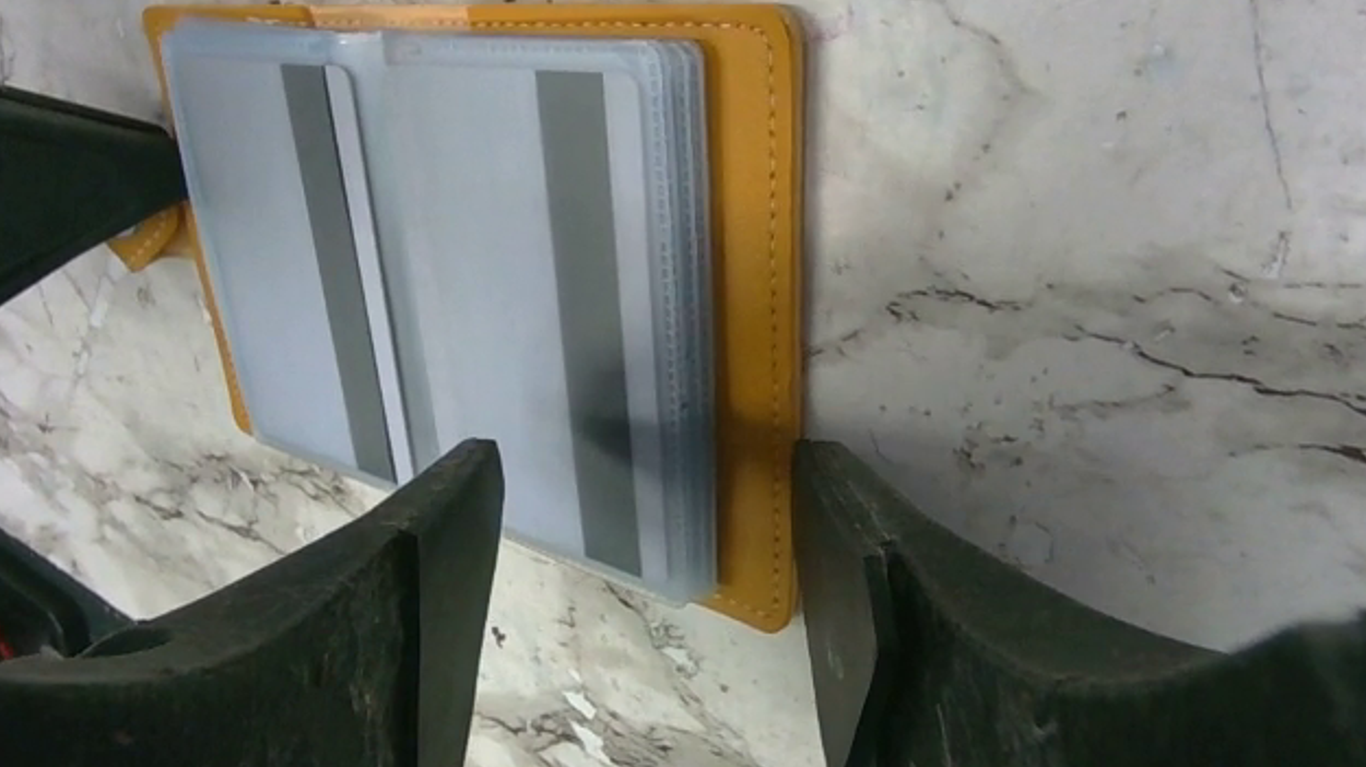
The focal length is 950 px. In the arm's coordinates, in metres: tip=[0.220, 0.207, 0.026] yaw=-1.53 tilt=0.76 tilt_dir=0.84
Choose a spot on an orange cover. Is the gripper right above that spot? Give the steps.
Orange cover: at (746, 36)
Spot straight below the gripper: (665, 449)
Offset right in the picture ≈ 0.011 m
Offset up in the picture ≈ 0.063 m
Picture right, in the arm's axes = (cos(yaw), sin(yaw)) = (cos(-1.53), sin(-1.53)) = (0.041, -0.999)
Picture up, in the arm's axes = (-sin(yaw), cos(yaw)) = (0.999, 0.041)
Move = offset right * picture right + offset up * picture up = 0.011 * (0.041, -0.999) + 0.063 * (0.999, 0.041) = (0.063, -0.008) m
Target = tip + move = (0.220, 0.207) + (0.063, -0.008) = (0.283, 0.199) m
Length of the move = sqrt(0.063^2 + (-0.008)^2) = 0.064 m
Lined up (within 0.02 m)? 0.064 >= 0.02, so no
